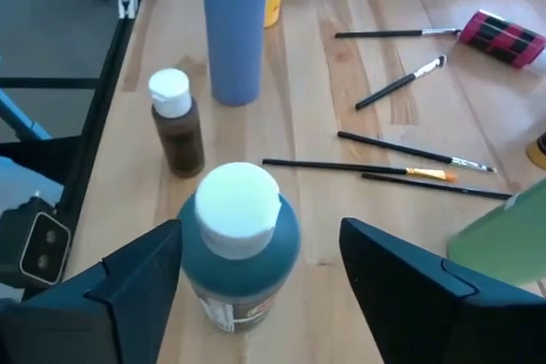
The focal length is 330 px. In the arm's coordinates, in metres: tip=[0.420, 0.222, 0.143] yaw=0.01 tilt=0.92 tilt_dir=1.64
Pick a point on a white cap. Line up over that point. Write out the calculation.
White cap: at (237, 244)
Going straight down, the gripper lands at: (270, 234)
Offset right in the image: about -0.010 m
Offset up in the image: about -0.005 m
Image right, in the arm's axes = (cos(yaw), sin(yaw)) = (cos(0.01), sin(0.01)) = (1.000, 0.010)
Image up, in the arm's axes = (-sin(yaw), cos(yaw)) = (-0.010, 1.000)
Move = offset right * image right + offset up * image up = -0.010 * (1.000, 0.010) + (-0.005) * (-0.010, 1.000) = (-0.010, -0.005) m
Goal = tip + move = (0.420, 0.222) + (-0.010, -0.005) = (0.410, 0.217) m
Distance to move = sqrt((-0.010)^2 + (-0.005)^2) = 0.011 m
Lined up to begin with (within 0.02 m)? 0.011 < 0.02, so yes
